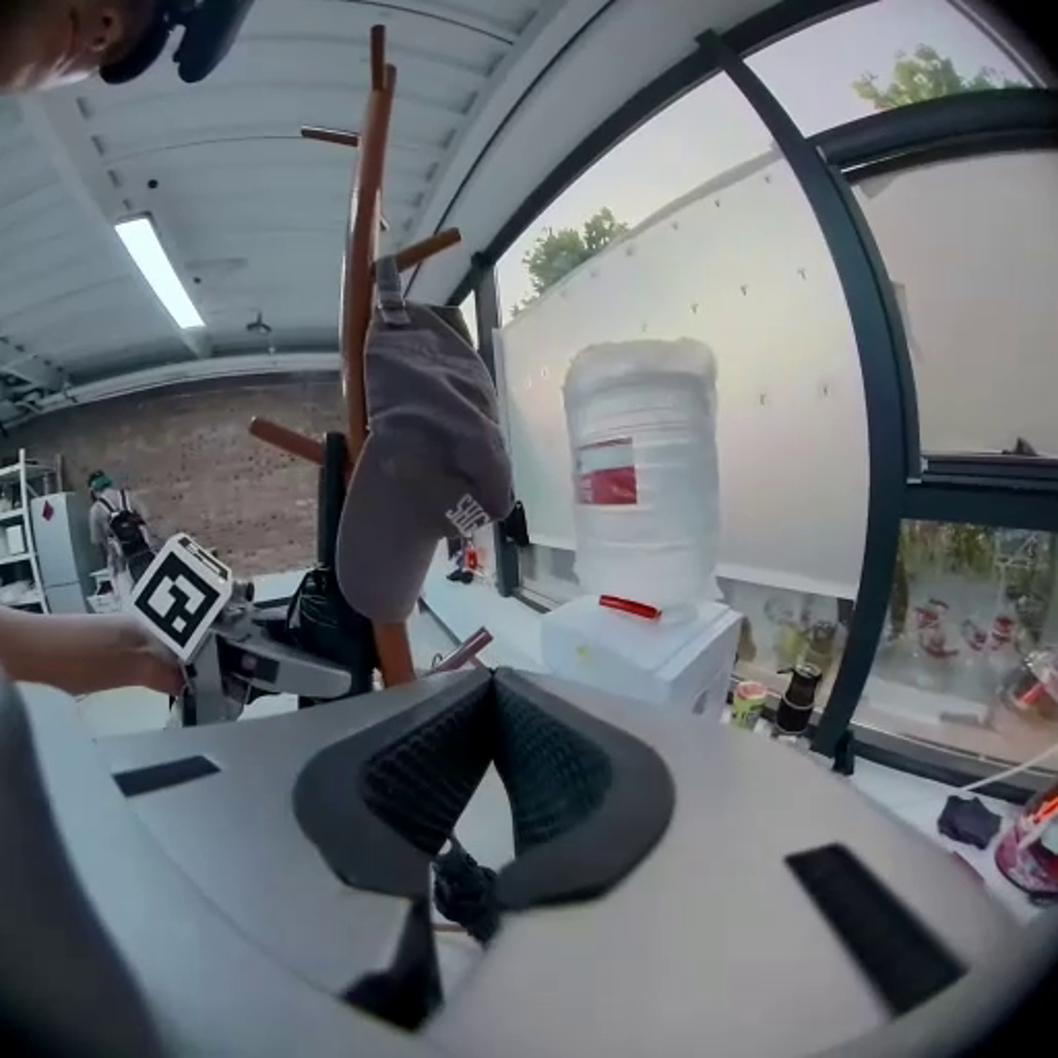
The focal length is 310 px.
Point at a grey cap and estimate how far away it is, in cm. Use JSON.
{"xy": [428, 480], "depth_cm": 20.3}
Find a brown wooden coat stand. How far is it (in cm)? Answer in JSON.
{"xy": [273, 434], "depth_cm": 21.2}
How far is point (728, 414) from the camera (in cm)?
76.1
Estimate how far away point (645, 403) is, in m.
0.41
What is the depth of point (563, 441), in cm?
142.9
